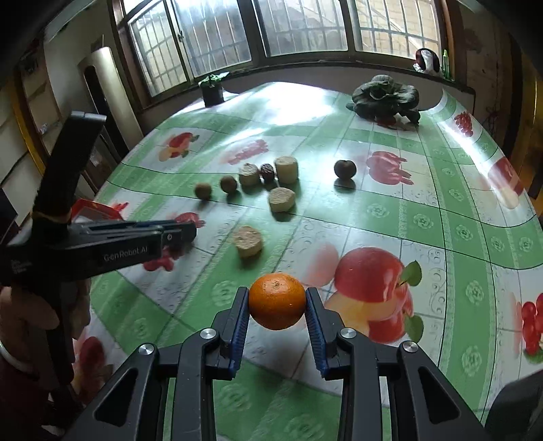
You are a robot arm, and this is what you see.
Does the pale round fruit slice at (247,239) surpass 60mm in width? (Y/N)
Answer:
N
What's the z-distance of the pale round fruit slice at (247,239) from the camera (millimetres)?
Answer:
I'd estimate 177mm.
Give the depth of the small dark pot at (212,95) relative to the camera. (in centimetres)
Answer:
The camera is 45.7cm from the small dark pot at (212,95).
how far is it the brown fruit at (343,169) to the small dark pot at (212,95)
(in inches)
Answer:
Close to 18.5in.
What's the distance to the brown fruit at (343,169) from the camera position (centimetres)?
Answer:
21.6cm from the camera.
